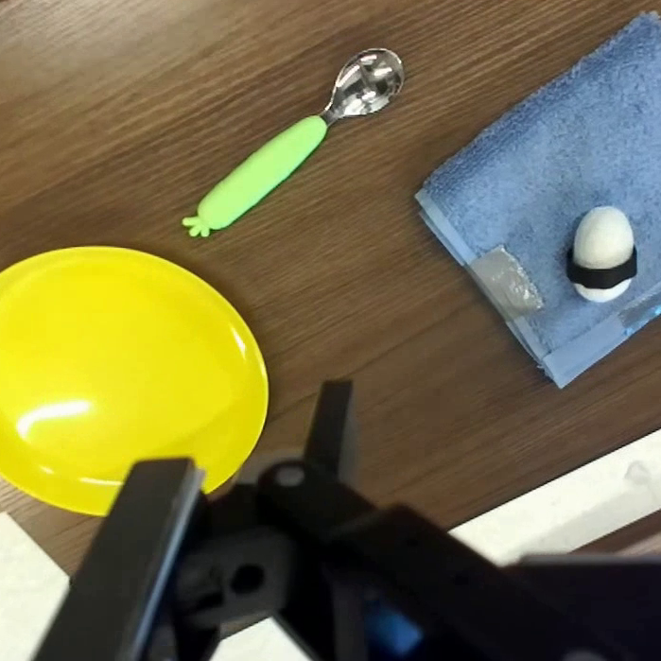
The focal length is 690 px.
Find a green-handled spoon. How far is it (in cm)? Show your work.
Position in the image: (259, 173)
Endpoints: (203, 236), (397, 55)
Span in the image = √((397 - 203)² + (236 - 55)²) = 265 px
Real span ≈ 15.0 cm
Depth = focal length × real span / span in the image = 690 × 15.0 / 265 = 39.1 cm
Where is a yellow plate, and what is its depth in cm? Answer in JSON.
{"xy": [103, 376], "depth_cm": 43.6}
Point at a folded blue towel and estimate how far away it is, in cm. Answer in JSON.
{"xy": [632, 122], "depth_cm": 39.6}
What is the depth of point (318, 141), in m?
0.389
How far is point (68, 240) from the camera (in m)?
0.405
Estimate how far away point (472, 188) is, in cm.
40.0
